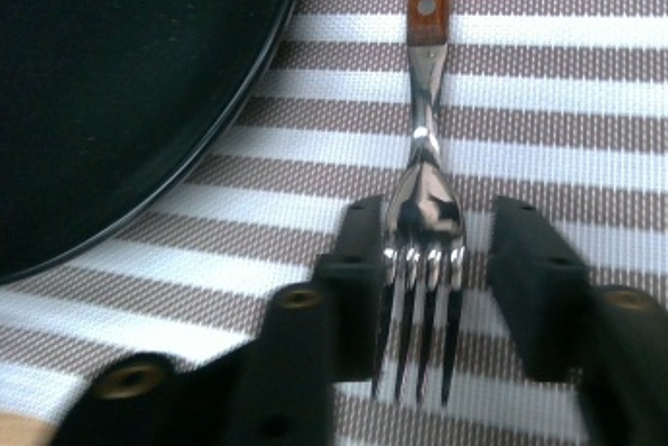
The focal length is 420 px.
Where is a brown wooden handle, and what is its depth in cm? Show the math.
Location: (432, 8)
Endpoints: (409, 13), (448, 13)
Size in pixels = 448 - 409 = 39 px
Actual size ≈ 1.2 cm
Depth = focal length · actual size / size in pixels = 420 · 1.2 / 39 = 12.9 cm
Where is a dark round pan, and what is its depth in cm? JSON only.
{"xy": [126, 63], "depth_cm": 15.3}
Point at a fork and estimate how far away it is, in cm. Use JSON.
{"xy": [423, 253], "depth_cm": 9.8}
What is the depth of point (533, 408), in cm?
11.0
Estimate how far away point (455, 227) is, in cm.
9.7
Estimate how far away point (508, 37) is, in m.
0.136
